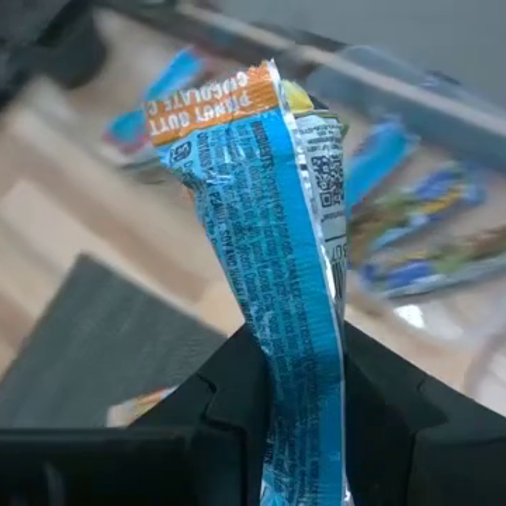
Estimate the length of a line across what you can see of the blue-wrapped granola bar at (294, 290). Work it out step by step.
Actual size: about 7.6 cm
Edges: (230, 76), (345, 460)
Size in the image = sqrt((345 - 230)^2 + (460 - 76)^2) = 401 px
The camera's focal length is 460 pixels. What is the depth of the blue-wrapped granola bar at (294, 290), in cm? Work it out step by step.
Depth = focal length * actual size / size in the image = 460 * 7.6 / 401 = 8.7 cm
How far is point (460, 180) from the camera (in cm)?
33.4
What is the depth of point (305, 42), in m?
0.437
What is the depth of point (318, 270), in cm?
8.0
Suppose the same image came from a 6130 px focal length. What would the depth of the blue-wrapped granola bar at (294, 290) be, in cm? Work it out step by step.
Depth = focal length * actual size / size in the image = 6130 * 7.6 / 401 = 116.2 cm
